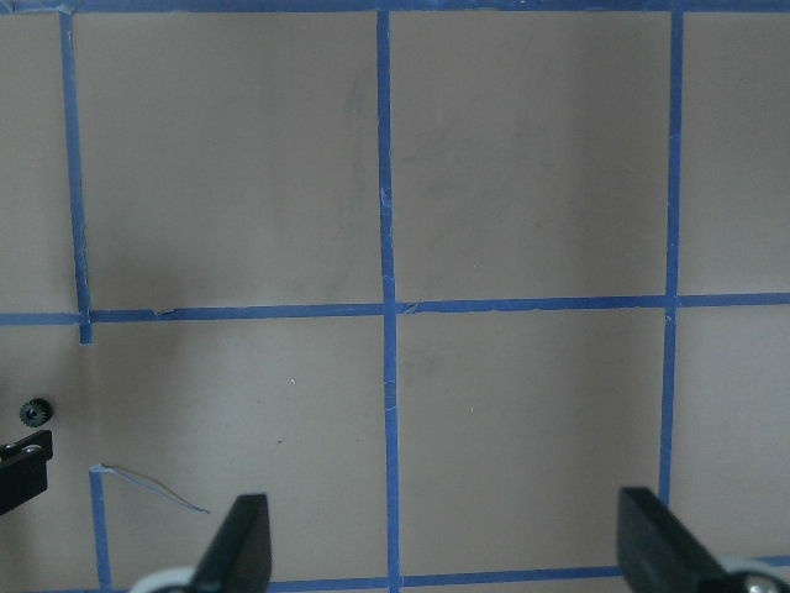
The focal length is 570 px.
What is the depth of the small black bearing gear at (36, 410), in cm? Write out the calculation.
Physical span ≈ 2.4 cm
Edges: (24, 423), (46, 401)
Span in pixels = √((46 − 24)² + (423 − 401)²) = 31 px
Depth = focal length × physical span ÷ span in pixels = 570 × 2.4 ÷ 31 = 44.1 cm
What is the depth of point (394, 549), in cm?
49.8
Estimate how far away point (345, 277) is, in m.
0.470
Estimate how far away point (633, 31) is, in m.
0.459
